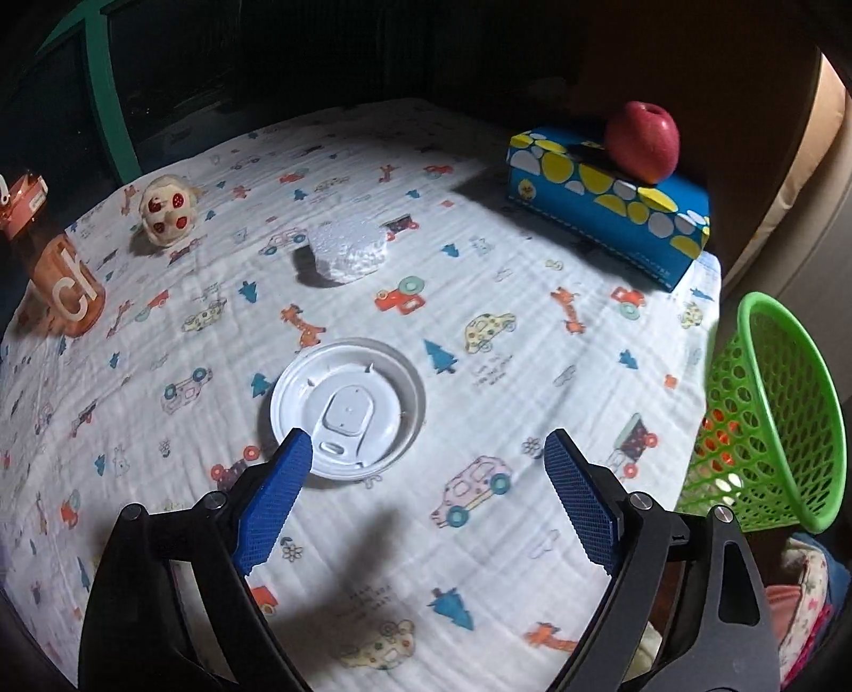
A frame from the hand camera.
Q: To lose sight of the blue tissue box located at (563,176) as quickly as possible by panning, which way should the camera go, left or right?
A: Left.
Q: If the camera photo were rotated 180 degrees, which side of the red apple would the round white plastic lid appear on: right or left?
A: Right.
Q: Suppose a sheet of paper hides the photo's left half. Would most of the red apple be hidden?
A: No.
